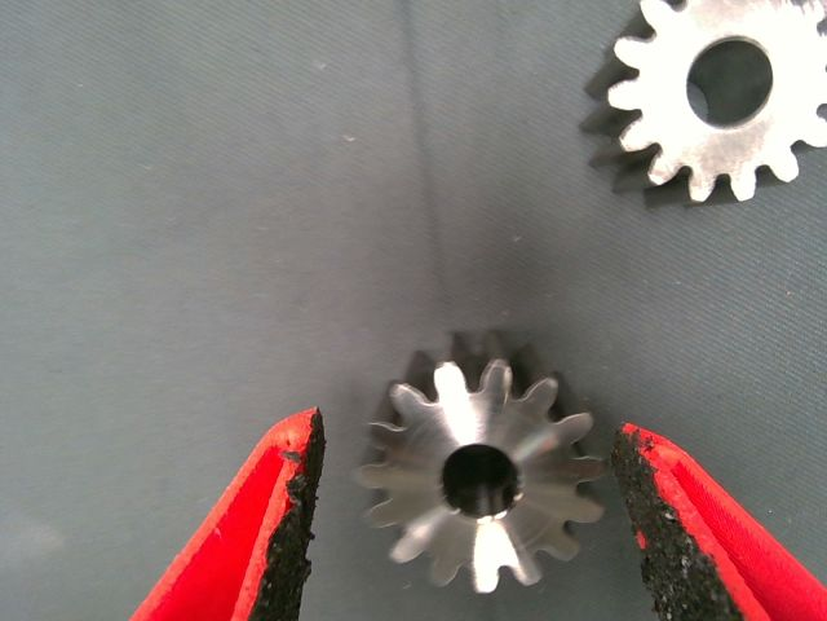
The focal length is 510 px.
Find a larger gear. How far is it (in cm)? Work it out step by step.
Location: (482, 476)
Edges: (456, 365), (505, 566)
Span in pixels = sqrt((505 - 456)^2 + (566 - 365)^2) = 207 px
True span: about 4.4 cm
Distance from the camera = focal length * true span / span in pixels = 510 * 4.4 / 207 = 10.8 cm
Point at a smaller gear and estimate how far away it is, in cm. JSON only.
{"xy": [715, 96], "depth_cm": 11.1}
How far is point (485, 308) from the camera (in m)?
0.13
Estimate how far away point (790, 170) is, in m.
0.10
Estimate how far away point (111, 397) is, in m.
0.15
